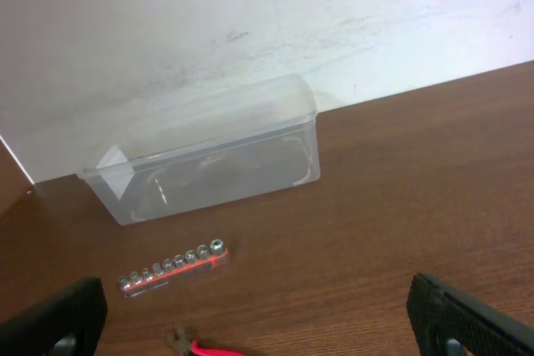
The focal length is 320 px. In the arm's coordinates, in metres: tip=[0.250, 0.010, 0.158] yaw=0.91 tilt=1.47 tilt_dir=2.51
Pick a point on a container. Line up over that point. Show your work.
Container: pixel (220, 149)
Spot straight below the gripper: below the image
Gap right in the image ≈ -0.071 m
Gap up in the image ≈ 0.285 m
Image right, in the arm's axes = (cos(yaw), sin(yaw)) = (cos(0.91), sin(0.91)) = (0.614, 0.790)
Image up, in the arm's axes = (-sin(yaw), cos(yaw)) = (-0.790, 0.614)
Move = gap right · image right + gap up · image up = -0.071 · (0.614, 0.790) + 0.285 · (-0.790, 0.614) = (-0.269, 0.119) m
New position = tip + move = (0.250, 0.010) + (-0.269, 0.119) = (-0.019, 0.129) m
Distance to move = √((-0.269)² + 0.119²) = 0.294 m
Lined up already (within 0.02 m)? 0.294 ≥ 0.02, so no
